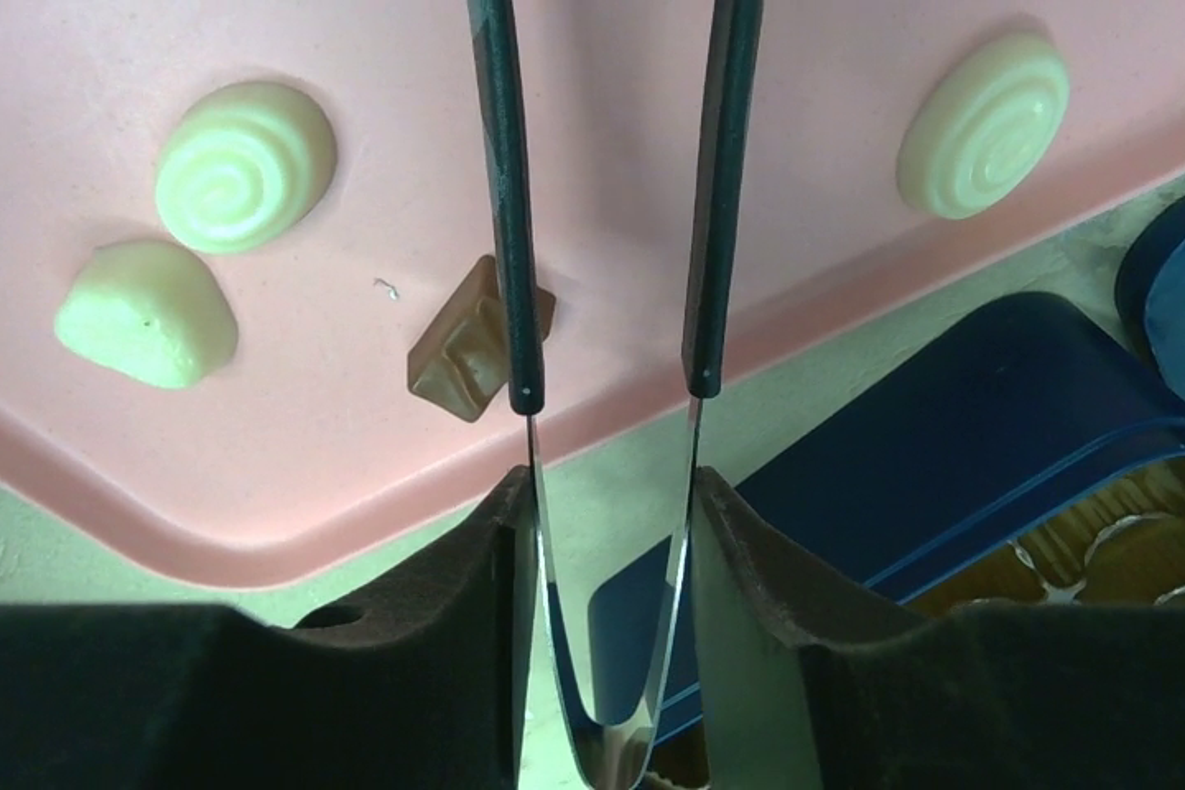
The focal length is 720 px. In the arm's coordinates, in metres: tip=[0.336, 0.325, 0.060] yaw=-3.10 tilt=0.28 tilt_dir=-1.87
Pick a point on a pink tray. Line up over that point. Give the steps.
Pink tray: pixel (242, 478)
Where the gripper would land: (599, 368)
Offset right in the picture ≈ -0.098 m
Offset up in the picture ≈ -0.031 m
Picture right, in the arm's axes = (cos(yaw), sin(yaw)) = (cos(-3.10), sin(-3.10)) = (-0.999, -0.042)
Picture up, in the arm's axes = (-sin(yaw), cos(yaw)) = (0.042, -0.999)
Move = offset right × picture right + offset up × picture up = -0.098 × (-0.999, -0.042) + (-0.031) × (0.042, -0.999) = (0.097, 0.035) m
Goal = tip + move = (0.336, 0.325) + (0.097, 0.035) = (0.433, 0.360) m
Distance to move = √(0.097² + 0.035²) = 0.103 m
Lined up before moving (within 0.02 m)? 0.103 ≥ 0.02, so no
